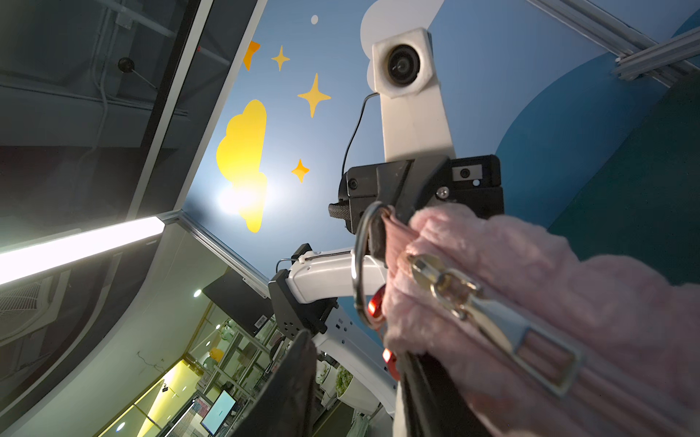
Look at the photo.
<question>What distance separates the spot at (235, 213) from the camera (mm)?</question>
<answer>844 mm.</answer>
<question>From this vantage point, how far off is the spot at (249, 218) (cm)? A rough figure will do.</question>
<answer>83 cm.</answer>
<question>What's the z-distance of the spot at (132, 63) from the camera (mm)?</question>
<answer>1991 mm.</answer>
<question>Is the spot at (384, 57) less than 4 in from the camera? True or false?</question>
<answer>False.</answer>
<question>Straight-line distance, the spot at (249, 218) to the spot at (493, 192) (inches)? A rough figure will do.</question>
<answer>32 in.</answer>
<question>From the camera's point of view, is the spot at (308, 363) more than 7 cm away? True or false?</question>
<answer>True.</answer>
